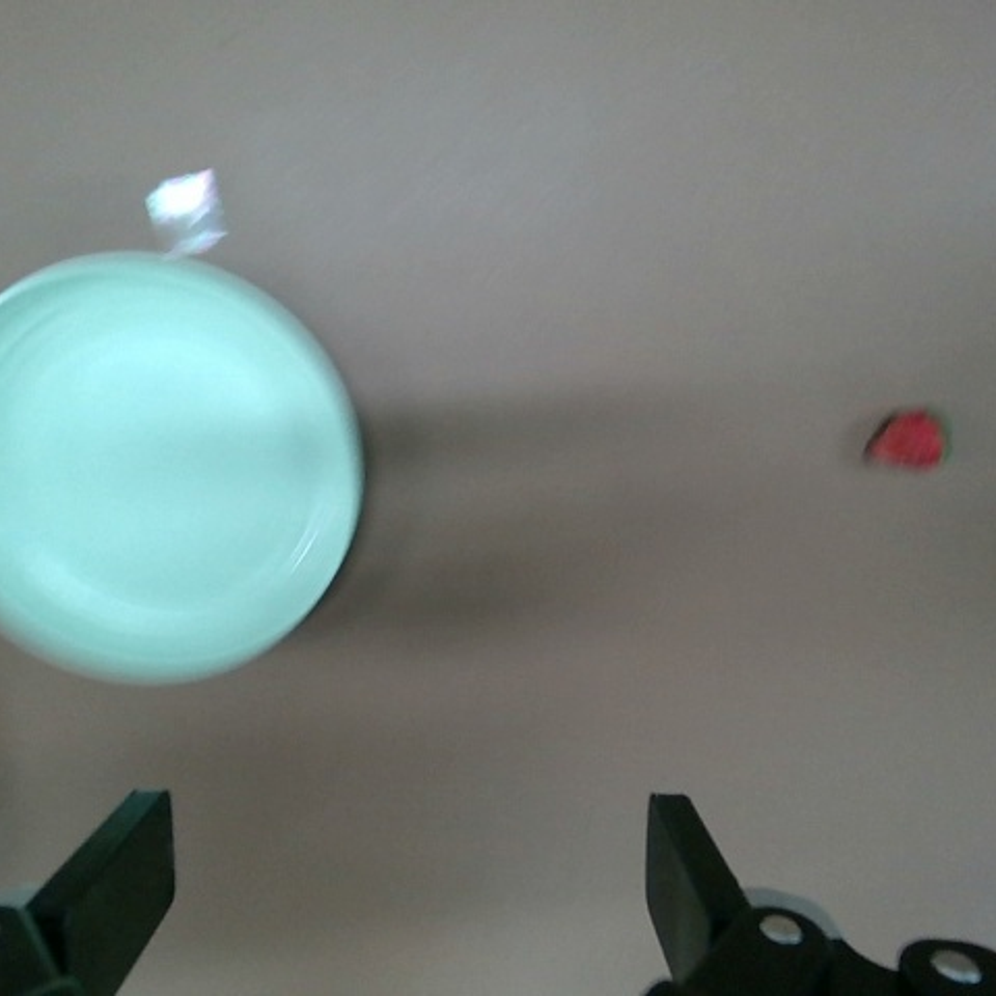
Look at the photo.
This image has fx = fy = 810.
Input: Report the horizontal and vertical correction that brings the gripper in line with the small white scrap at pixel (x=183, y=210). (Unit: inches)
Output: 4.6 inches left; 7.1 inches up
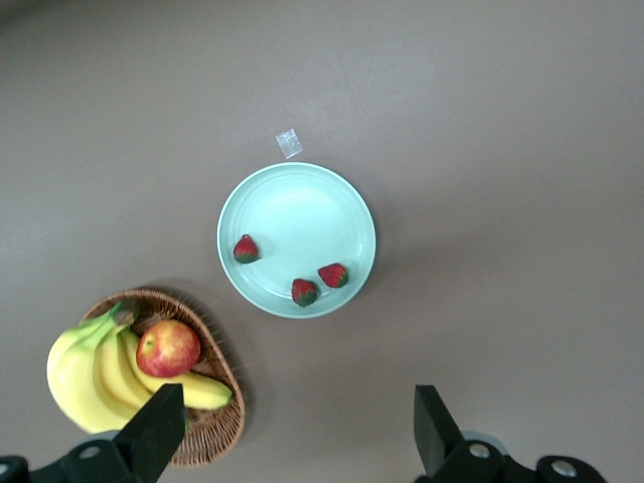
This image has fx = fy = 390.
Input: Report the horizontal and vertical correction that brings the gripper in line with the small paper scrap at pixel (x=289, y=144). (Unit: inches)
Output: 1.3 inches left; 6.2 inches up
